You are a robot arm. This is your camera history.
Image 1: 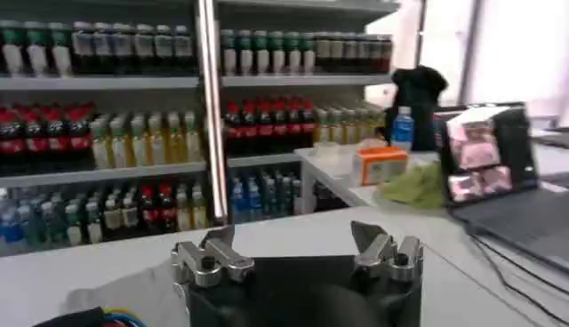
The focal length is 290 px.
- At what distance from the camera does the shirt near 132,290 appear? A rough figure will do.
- 43 centimeters
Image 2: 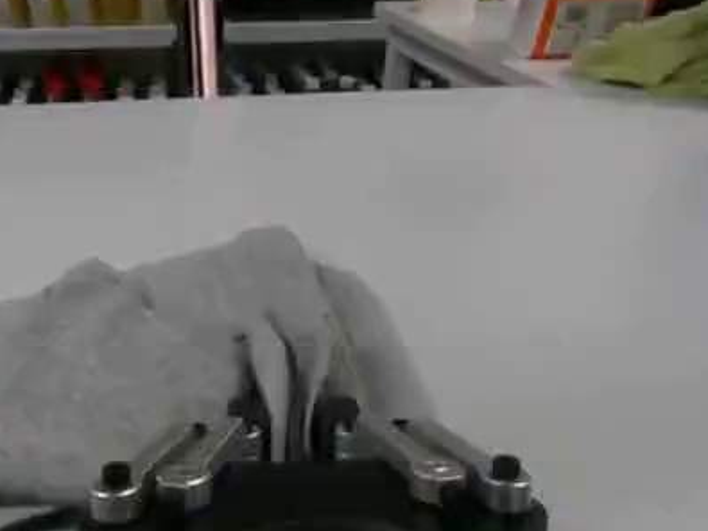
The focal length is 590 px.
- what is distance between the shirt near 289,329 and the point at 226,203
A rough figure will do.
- 15 centimeters
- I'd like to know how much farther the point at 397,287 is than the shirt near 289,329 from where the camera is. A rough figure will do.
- 7 centimeters
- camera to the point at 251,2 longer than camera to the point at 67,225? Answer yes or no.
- yes
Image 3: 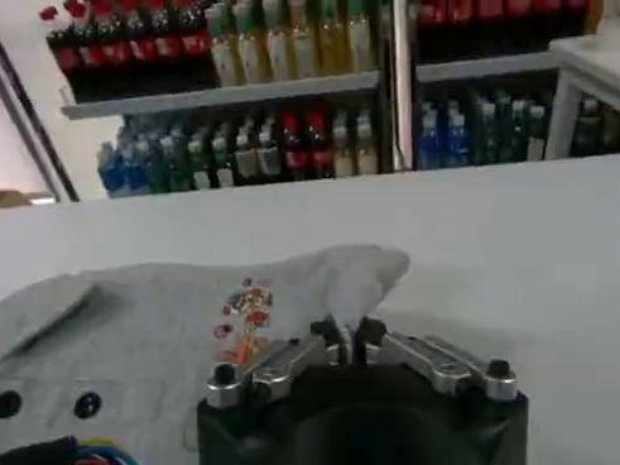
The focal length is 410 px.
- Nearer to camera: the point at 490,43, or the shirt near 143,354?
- the shirt near 143,354
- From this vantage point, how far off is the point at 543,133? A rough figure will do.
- 114 centimeters
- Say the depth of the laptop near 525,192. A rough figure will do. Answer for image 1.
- 75 centimeters
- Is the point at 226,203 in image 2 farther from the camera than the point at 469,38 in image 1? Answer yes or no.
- no
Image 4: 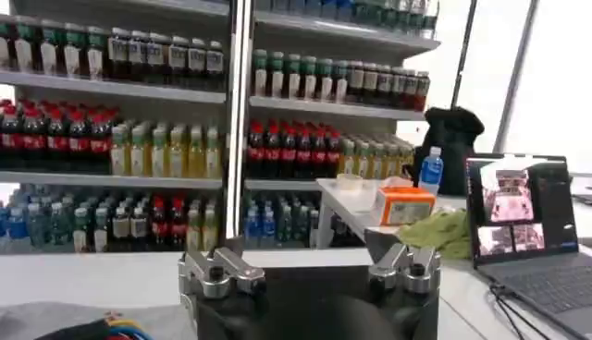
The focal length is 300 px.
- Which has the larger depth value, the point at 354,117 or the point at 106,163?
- the point at 354,117
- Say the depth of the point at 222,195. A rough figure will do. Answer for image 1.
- 126 centimeters
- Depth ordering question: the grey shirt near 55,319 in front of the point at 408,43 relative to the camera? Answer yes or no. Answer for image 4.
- yes
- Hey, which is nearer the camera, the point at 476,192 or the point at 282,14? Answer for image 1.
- the point at 476,192
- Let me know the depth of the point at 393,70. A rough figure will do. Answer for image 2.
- 118 centimeters
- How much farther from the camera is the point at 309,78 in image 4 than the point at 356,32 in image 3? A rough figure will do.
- 28 centimeters
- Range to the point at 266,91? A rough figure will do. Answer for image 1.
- 160 centimeters
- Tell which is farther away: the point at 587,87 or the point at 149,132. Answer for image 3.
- the point at 149,132
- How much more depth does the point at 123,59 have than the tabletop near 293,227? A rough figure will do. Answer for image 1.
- 52 centimeters
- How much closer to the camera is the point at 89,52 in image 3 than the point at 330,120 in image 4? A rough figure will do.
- 58 centimeters
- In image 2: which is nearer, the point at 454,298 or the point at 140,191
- the point at 454,298
